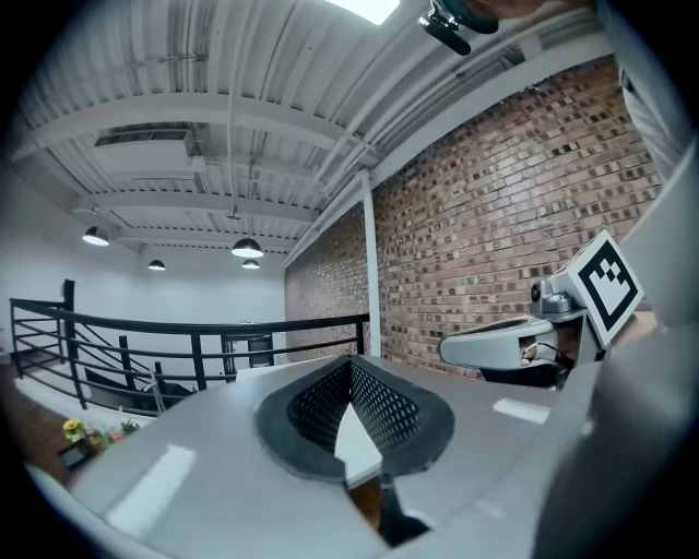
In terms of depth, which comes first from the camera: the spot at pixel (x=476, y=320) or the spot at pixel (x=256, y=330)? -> spot at pixel (x=476, y=320)
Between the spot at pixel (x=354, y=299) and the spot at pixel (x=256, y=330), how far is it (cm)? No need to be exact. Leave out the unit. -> 120
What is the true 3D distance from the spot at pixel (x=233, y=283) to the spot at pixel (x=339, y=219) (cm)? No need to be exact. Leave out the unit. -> 491
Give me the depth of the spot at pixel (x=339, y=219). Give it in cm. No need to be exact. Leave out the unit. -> 251
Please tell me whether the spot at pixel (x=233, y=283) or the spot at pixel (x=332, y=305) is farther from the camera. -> spot at pixel (x=233, y=283)
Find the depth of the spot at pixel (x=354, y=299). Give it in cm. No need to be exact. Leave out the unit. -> 204
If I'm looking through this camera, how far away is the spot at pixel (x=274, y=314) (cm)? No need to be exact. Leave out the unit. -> 592
